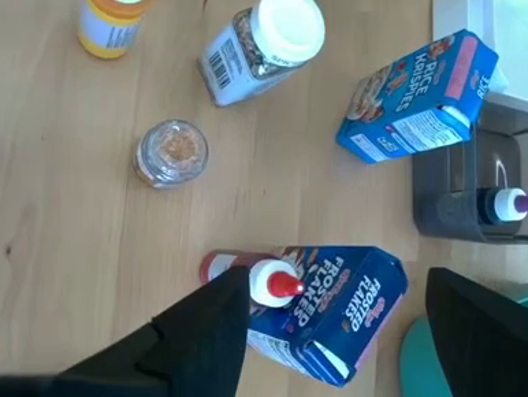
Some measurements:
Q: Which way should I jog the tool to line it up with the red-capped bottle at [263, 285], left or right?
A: Left
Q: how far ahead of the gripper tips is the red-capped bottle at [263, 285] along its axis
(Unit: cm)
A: 12.9 cm
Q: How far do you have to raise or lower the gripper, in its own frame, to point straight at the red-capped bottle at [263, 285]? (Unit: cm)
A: Down: 7.4 cm
